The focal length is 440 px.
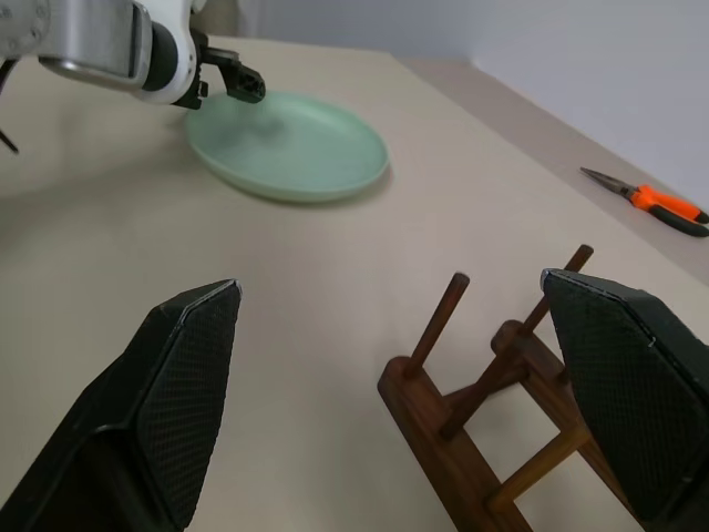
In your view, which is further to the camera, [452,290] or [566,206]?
[566,206]

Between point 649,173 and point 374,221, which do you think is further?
point 649,173

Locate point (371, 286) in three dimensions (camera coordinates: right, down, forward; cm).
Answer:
(1.7, 1.5, 31.9)

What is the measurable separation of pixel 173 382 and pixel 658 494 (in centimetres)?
7.6

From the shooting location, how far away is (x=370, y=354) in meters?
0.274

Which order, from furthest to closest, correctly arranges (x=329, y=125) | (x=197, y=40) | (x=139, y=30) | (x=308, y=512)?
(x=329, y=125)
(x=197, y=40)
(x=139, y=30)
(x=308, y=512)

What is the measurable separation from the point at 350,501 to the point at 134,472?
17.0cm

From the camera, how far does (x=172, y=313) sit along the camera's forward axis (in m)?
0.075

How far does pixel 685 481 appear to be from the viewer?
61 mm

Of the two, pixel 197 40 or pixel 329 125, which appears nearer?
pixel 197 40

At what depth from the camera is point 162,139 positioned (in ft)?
1.256

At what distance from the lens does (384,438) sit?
0.768ft

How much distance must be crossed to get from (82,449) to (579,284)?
88 mm

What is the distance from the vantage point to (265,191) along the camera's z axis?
0.357 metres

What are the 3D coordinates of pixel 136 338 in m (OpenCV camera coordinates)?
(-0.034, 0.012, 0.070)

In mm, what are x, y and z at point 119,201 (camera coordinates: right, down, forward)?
(-167, -47, 317)

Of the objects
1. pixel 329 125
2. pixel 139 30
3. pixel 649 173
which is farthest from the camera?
pixel 649 173

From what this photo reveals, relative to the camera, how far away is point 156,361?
65mm

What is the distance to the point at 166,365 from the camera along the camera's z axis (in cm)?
6.5

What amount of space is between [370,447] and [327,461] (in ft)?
0.082

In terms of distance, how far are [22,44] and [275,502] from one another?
9.96 inches

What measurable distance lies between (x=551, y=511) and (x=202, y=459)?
0.216m

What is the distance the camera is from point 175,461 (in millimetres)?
67
